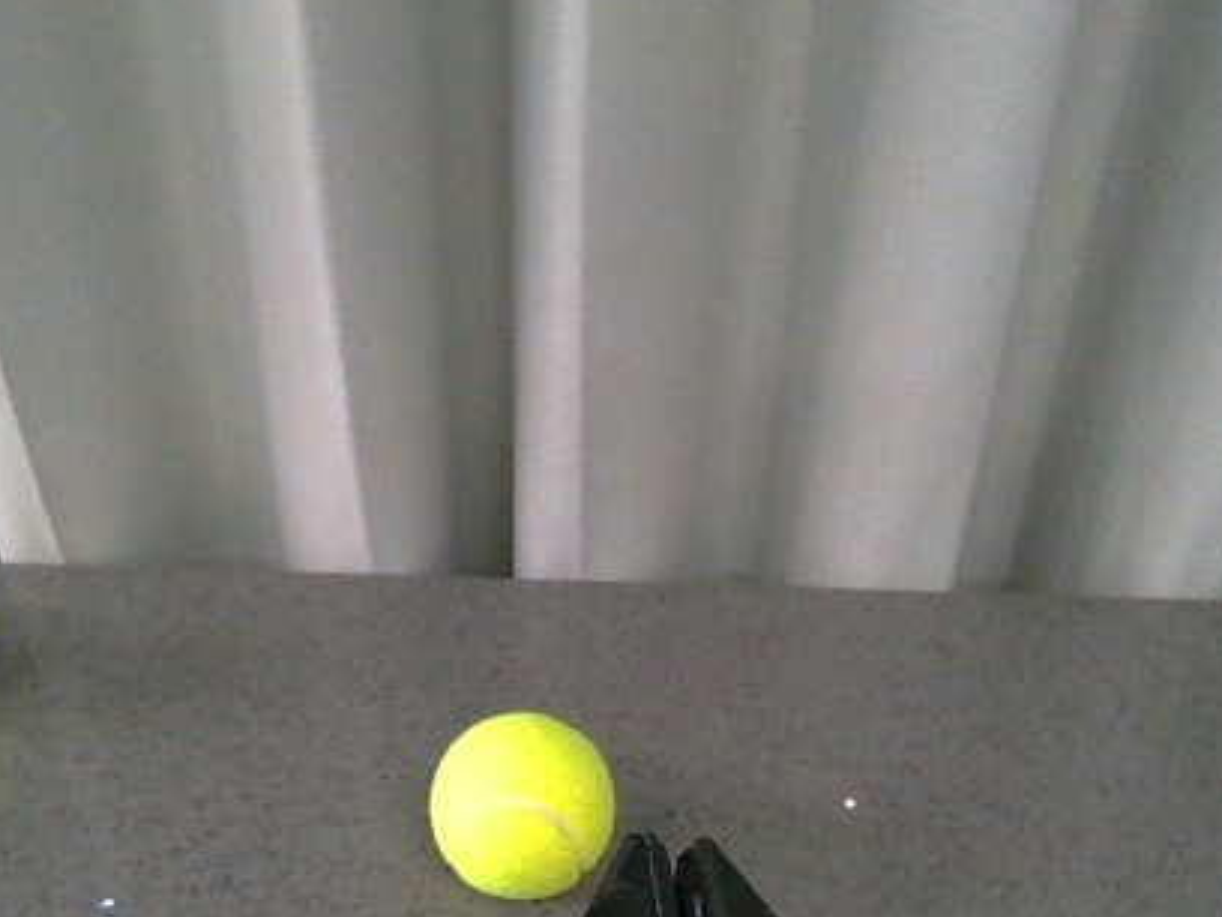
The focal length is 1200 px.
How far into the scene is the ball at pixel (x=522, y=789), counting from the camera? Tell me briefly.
Along the camera's viewing axis, the ball at pixel (x=522, y=789) is 41.7 cm out.

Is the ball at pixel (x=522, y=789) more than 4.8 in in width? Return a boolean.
false

